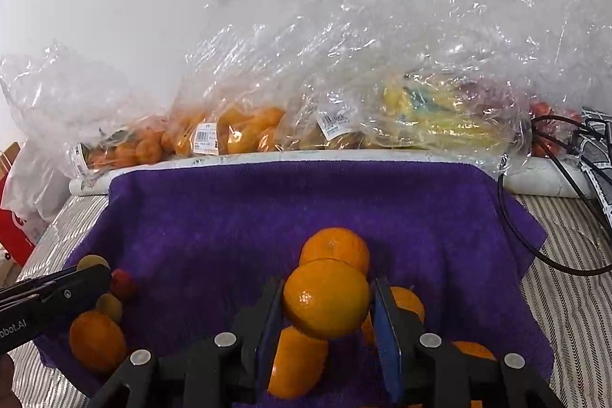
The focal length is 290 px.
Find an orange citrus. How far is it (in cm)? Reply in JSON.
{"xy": [326, 294], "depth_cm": 10.3}
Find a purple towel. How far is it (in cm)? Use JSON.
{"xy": [199, 237], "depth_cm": 22.2}
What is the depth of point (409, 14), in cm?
21.9
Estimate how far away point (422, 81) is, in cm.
22.5
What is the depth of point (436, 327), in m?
0.137
